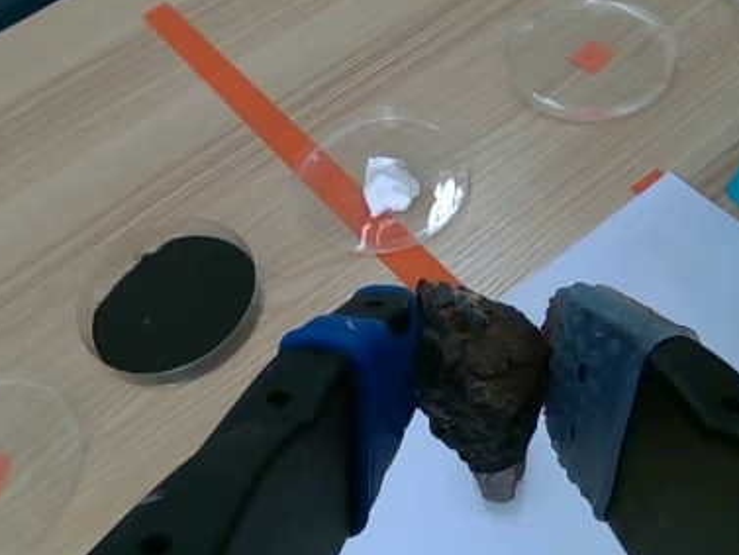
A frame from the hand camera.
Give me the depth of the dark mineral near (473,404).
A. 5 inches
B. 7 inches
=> A
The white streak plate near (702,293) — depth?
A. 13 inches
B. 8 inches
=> A
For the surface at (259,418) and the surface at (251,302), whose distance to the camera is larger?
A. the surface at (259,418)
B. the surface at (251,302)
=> B
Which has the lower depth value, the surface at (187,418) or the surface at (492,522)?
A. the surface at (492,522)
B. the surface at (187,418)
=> A
